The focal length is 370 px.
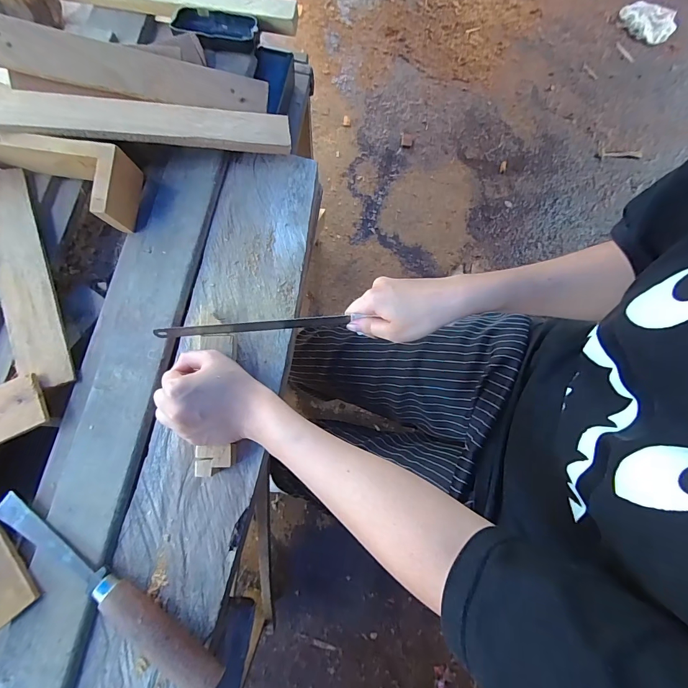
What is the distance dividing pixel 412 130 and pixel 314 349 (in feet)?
3.698

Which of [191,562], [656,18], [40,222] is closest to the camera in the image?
[191,562]

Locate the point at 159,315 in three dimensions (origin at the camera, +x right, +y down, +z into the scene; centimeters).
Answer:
(-20.8, -3.2, 40.5)

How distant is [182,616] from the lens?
0.347m

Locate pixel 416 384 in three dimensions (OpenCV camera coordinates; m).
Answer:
(0.094, 0.053, 0.485)

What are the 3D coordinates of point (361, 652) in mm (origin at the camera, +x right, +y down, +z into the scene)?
(41, 774, 920)

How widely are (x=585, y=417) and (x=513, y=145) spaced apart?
1.367 meters

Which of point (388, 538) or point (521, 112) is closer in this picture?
point (388, 538)

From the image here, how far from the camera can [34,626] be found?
33.0 centimetres

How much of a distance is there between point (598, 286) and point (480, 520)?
23.4 cm

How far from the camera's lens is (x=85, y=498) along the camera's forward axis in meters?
0.357

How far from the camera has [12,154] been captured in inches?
15.60

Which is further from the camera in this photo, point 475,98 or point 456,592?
point 475,98

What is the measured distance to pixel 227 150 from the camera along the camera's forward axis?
442 mm

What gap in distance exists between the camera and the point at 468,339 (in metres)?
0.471

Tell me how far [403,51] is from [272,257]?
56.95 inches

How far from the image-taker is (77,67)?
0.406 metres

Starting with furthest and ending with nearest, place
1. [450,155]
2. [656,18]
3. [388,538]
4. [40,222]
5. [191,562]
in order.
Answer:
[656,18]
[450,155]
[40,222]
[191,562]
[388,538]

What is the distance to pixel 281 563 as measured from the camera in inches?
37.65

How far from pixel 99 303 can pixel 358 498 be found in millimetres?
392

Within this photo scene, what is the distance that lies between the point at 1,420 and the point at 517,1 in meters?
2.214

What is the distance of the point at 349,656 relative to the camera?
91.5 centimetres

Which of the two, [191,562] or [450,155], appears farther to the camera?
[450,155]
